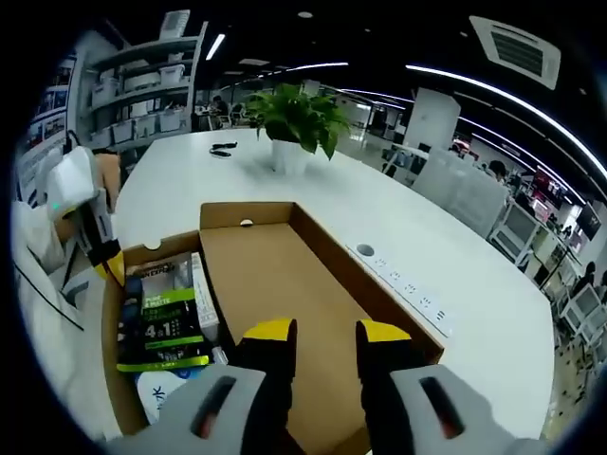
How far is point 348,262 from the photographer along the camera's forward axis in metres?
0.245

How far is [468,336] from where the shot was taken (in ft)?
0.870

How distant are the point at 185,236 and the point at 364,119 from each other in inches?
247.13

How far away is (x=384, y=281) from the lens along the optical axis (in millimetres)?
363

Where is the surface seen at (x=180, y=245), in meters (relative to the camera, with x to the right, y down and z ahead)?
(-0.193, 0.021, 0.228)

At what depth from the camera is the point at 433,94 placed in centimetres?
380.4

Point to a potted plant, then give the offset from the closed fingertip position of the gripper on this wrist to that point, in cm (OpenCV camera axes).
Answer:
(299, 118), offset (-7.7, -41.4, 43.6)

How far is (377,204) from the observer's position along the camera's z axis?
0.656 m

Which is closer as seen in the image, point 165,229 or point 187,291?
point 187,291

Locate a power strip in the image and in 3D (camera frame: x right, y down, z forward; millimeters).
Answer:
[403,282], at (167, 104, 367)

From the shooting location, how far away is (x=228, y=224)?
26.8 centimetres

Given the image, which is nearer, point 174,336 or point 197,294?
point 174,336

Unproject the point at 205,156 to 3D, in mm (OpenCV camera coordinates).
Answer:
(-526, -342, 763)

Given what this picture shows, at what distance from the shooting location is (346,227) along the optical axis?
494 millimetres

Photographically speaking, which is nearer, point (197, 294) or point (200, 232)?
point (197, 294)

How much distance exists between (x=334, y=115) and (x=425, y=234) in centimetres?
47.9

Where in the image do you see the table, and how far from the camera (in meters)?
[190, 180], 0.549 meters

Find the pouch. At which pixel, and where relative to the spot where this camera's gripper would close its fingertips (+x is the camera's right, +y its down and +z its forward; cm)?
(161, 318), offset (-18.0, 3.8, 2.0)

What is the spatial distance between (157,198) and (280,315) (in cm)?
52.7

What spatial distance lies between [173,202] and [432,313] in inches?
26.17

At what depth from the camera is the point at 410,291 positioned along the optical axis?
35.1 cm
